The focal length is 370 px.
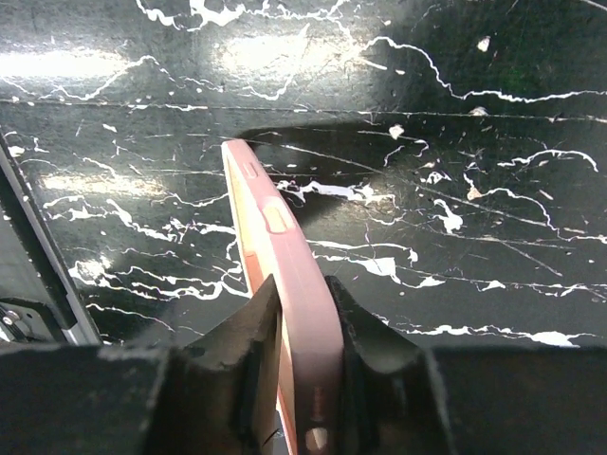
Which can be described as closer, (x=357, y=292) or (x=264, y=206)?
(x=264, y=206)

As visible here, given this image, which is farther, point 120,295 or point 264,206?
point 120,295

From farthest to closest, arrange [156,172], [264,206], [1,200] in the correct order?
[1,200] → [156,172] → [264,206]

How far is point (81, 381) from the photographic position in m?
0.032

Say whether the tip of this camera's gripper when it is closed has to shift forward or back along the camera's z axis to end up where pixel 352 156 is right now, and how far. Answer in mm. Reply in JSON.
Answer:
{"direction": "forward", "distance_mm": 39}

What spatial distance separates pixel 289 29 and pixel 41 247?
27.5 centimetres

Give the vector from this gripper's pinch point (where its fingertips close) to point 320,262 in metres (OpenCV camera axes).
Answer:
(0.010, -0.001, 0.080)

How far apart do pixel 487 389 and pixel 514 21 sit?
15.9 cm

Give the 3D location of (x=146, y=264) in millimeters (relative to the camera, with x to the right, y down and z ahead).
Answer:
(-119, 25, 275)

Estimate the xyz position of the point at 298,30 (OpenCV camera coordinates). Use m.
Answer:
(-0.004, -0.089, 0.164)

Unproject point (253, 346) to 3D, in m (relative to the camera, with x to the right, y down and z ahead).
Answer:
(-0.012, 0.026, 0.084)

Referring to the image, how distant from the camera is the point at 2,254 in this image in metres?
0.315

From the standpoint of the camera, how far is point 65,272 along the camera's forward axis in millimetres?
309

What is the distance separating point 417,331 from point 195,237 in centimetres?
15.7

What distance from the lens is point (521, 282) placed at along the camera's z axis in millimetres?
199

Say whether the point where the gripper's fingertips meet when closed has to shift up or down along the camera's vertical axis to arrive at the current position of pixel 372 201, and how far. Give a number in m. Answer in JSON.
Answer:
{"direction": "up", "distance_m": 0.035}

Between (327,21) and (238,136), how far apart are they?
0.073m

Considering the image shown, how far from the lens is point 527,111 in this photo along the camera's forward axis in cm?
15.6

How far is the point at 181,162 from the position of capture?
0.218 metres

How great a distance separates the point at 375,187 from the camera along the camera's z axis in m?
0.193

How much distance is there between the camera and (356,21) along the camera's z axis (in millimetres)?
156

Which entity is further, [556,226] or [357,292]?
[357,292]

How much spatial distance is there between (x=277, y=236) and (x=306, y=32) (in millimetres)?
108

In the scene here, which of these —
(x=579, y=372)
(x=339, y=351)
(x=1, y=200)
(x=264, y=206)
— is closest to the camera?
(x=579, y=372)

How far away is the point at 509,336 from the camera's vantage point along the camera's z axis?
0.220 metres

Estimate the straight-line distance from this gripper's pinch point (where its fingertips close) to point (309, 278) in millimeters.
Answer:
58

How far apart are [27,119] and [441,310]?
11.22 inches
